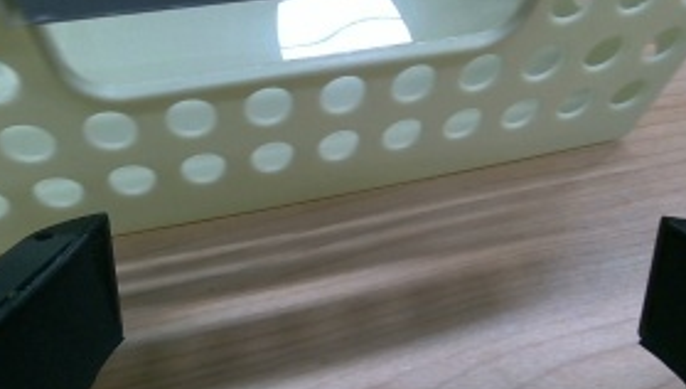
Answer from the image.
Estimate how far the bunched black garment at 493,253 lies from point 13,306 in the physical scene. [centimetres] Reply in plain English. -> I don't see the bunched black garment anywhere in the frame.
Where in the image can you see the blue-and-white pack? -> No blue-and-white pack in view, so I can't say.
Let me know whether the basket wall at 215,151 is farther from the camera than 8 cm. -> Yes.
